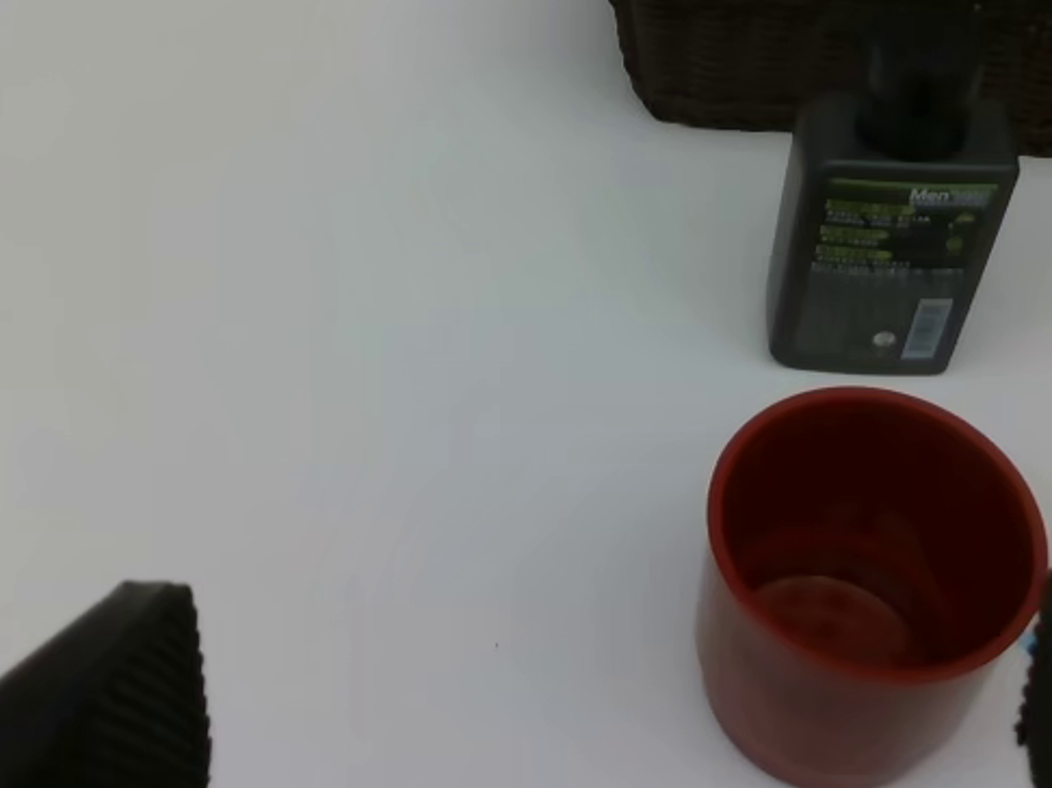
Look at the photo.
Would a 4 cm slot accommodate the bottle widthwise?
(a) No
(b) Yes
(a) No
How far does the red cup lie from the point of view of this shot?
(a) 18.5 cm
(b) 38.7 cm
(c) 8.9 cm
(b) 38.7 cm
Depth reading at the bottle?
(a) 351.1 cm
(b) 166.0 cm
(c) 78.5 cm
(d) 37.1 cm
(d) 37.1 cm
